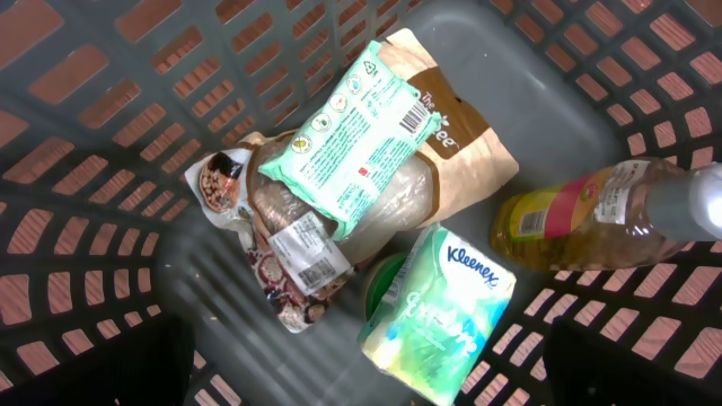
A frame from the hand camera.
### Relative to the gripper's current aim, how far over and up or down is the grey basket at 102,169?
left: 12.7 cm, up: 0.9 cm

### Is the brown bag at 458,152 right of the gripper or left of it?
right

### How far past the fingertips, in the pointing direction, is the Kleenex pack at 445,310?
roughly 6.5 cm

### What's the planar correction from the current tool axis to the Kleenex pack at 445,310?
right: 4.1 cm, down: 5.1 cm

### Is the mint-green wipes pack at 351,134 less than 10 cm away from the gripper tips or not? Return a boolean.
false

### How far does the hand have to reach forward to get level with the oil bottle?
roughly 9.2 cm

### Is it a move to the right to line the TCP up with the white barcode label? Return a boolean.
false

